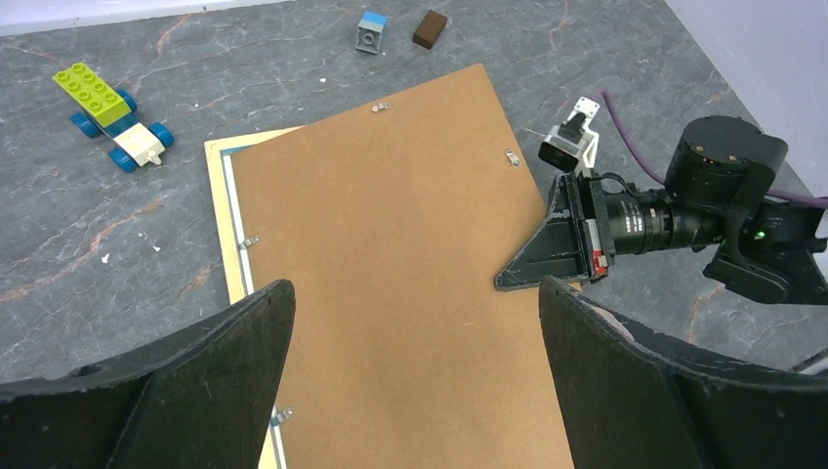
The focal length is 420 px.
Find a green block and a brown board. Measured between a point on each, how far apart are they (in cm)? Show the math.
Green block: pixel (78, 80), depth ~ 42.0 cm
Brown board: pixel (392, 207), depth ~ 43.5 cm
Difference in the image plane ~ 33.9 cm
Depth difference = 43.5 - 42.0 = 1.5 cm
Straight-line distance = sqrt(difference in the image plane**2 + depth difference**2) = sqrt(33.9**2 + 1.5**2) = 33.9 cm
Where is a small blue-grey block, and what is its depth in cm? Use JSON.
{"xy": [372, 23], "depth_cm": 55.9}
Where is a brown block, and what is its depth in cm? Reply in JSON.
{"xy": [433, 24], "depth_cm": 60.4}
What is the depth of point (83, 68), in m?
0.423
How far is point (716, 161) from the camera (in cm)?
30.1
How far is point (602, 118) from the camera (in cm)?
61.0
